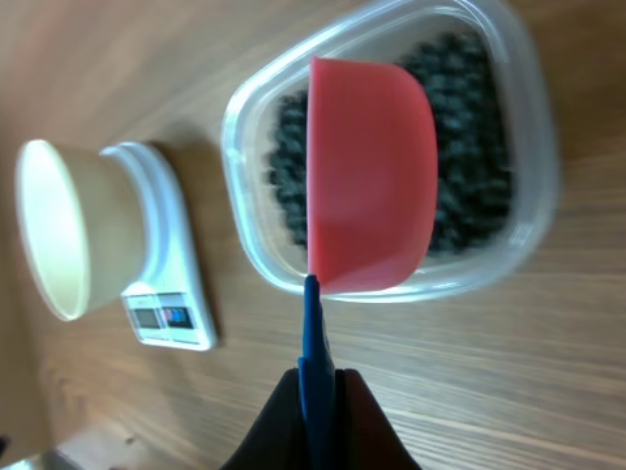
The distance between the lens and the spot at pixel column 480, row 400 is 24.0 cm.
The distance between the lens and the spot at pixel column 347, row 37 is 18.0 cm.
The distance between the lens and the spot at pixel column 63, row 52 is 57.0 cm.
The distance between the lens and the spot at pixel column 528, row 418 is 22.2 cm.
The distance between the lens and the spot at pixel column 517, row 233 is 14.1 cm.
